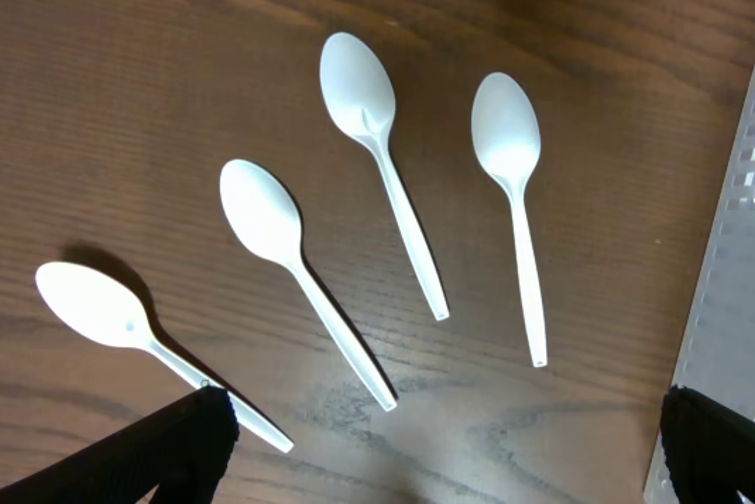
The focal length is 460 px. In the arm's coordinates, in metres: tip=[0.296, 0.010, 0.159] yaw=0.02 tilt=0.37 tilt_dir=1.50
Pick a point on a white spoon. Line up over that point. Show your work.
White spoon: at (503, 117)
Going straight down, the gripper lands at: (430, 284)
Gap right in the picture ≈ 0.039 m
Gap up in the picture ≈ 0.094 m
Picture right, in the arm's axes = (cos(yaw), sin(yaw)) = (cos(0.02), sin(0.02)) = (1.000, 0.020)
Picture up, in the arm's axes = (-sin(yaw), cos(yaw)) = (-0.020, 1.000)
Move = gap right × picture right + gap up × picture up = 0.039 × (1.000, 0.020) + 0.094 × (-0.020, 1.000) = (0.037, 0.095) m
Target = tip + move = (0.296, 0.010) + (0.037, 0.095) = (0.333, 0.105) m
Distance to move = √(0.037² + 0.095²) = 0.102 m
Lined up before the move (within 0.02 m)? 0.102 ≥ 0.02, so no
